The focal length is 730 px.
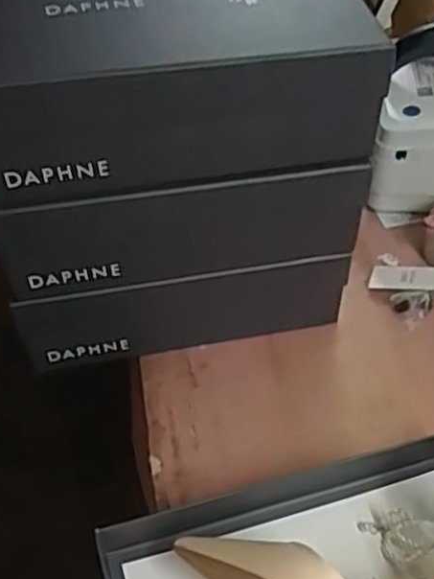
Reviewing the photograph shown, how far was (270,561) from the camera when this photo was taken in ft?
1.593

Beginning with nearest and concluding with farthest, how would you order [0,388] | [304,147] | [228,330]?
1. [304,147]
2. [228,330]
3. [0,388]

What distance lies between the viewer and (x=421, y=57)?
2.593 feet

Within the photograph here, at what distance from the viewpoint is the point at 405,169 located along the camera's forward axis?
30.74 inches

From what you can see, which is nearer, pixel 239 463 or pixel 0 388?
pixel 239 463

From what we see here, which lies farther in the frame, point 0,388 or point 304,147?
point 0,388

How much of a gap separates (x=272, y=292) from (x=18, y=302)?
0.222 meters

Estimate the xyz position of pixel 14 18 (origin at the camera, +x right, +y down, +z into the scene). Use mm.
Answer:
(-141, -189, 538)

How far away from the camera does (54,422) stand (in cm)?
151.0

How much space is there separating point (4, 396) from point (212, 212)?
40.97 inches

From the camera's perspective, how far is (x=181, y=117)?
20.57 inches

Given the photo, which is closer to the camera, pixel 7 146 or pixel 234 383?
pixel 7 146

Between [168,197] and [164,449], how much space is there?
21.7 cm

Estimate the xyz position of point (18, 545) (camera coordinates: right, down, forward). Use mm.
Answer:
(-343, 443, 1260)

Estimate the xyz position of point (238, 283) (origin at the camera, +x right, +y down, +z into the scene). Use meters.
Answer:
(0.019, -0.005, 0.656)

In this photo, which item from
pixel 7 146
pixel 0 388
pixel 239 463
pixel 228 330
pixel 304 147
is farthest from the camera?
pixel 0 388

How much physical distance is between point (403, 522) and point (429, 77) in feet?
1.610

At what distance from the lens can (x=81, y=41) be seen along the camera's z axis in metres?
0.552

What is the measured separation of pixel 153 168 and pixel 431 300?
0.332m

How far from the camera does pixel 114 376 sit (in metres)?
1.521

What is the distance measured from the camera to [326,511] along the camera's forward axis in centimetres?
58.3

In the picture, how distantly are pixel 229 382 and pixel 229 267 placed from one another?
0.111m

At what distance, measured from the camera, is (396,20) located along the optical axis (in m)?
0.917
